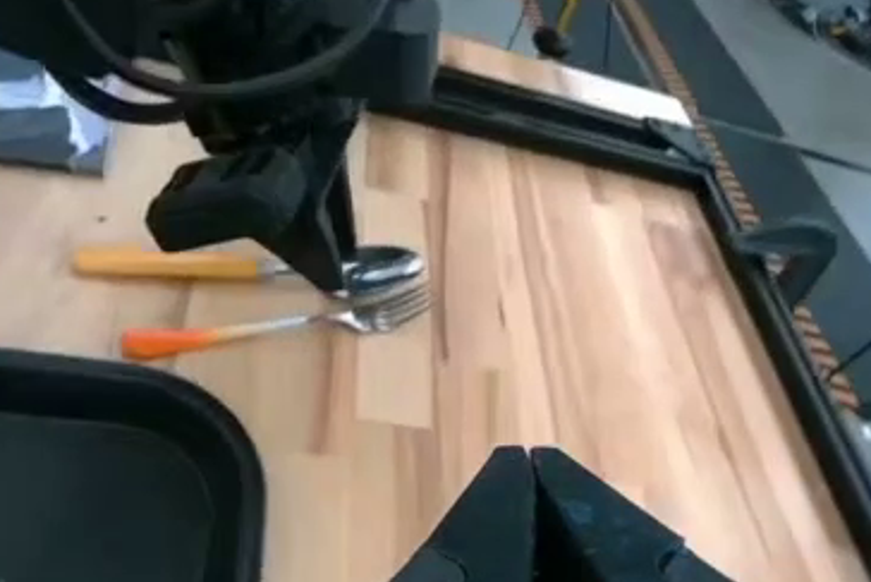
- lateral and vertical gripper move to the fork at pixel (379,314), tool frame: 6 cm left, then 9 cm down
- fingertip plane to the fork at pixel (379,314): 33 cm
